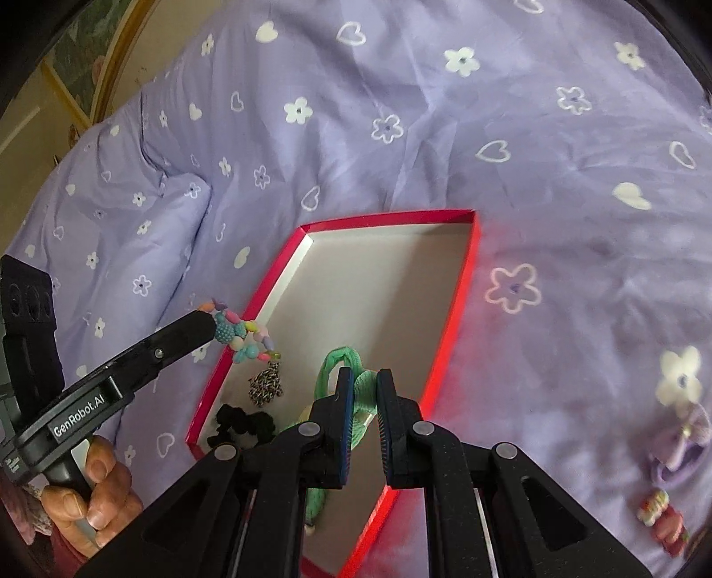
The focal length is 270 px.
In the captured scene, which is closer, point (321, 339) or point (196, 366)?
point (321, 339)

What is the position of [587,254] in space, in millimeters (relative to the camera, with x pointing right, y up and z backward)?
(160, 35, -143)

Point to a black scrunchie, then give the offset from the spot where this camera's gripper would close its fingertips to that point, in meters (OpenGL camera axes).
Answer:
(243, 424), offset (-0.106, -0.069, -0.079)

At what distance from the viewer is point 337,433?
78 millimetres

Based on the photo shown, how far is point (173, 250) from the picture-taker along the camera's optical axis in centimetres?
48.7

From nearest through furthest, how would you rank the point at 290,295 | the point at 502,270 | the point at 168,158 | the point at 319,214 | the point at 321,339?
the point at 502,270
the point at 321,339
the point at 290,295
the point at 319,214
the point at 168,158

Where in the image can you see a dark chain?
[267,384]

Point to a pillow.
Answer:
(133, 213)

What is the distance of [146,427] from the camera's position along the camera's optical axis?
0.981ft

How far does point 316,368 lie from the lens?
0.224m

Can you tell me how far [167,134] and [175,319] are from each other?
45.2 centimetres

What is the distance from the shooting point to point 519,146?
0.207 meters

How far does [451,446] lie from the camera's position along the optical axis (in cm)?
6.9

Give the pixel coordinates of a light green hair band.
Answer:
(339, 356)

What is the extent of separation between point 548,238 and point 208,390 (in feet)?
1.115

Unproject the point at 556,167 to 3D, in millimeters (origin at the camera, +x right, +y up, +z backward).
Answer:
(176, 124, -178)

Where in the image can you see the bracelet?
(243, 338)

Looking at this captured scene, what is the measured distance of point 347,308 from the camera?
9.64 inches

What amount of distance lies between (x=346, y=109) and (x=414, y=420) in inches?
14.85

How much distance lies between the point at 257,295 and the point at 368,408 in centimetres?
21.4

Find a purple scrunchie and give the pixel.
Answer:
[681,449]

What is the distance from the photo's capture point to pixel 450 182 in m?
0.246
